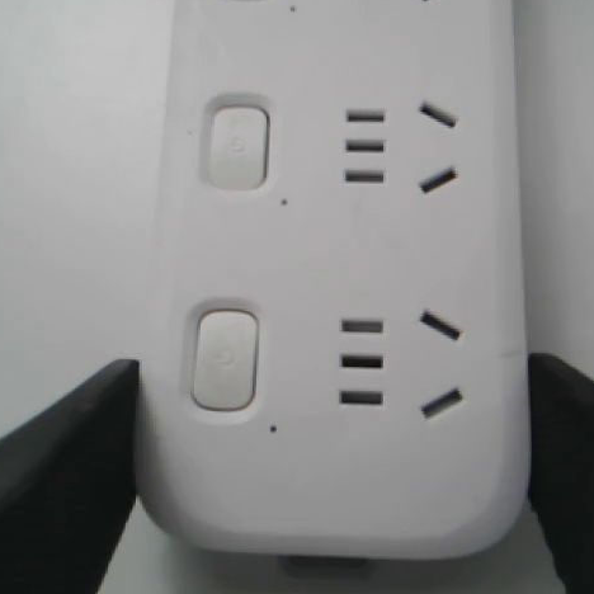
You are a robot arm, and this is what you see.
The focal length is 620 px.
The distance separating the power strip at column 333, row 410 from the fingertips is 20 mm.
